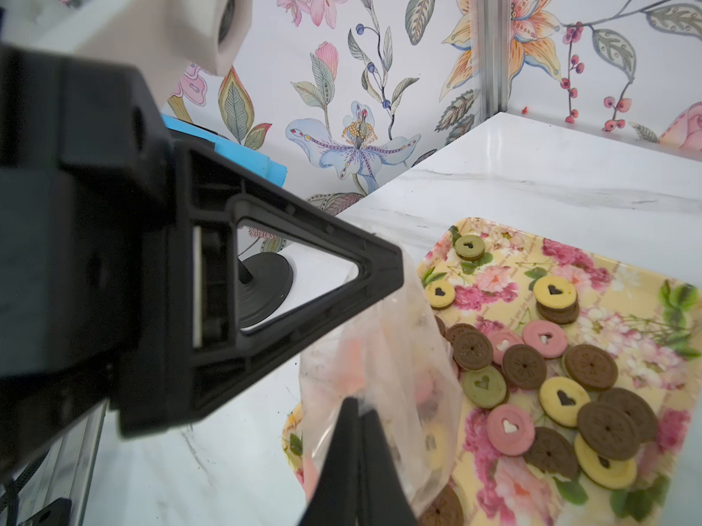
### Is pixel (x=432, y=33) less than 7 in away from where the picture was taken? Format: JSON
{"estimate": false}

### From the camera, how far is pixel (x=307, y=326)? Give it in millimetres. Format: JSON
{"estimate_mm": 95}

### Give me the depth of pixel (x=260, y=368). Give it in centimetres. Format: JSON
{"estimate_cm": 8.4}

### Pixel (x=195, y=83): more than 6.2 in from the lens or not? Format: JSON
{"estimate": true}

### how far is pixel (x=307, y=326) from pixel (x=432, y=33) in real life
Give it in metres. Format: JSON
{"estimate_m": 0.511}

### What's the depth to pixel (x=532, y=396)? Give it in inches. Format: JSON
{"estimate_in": 8.7}

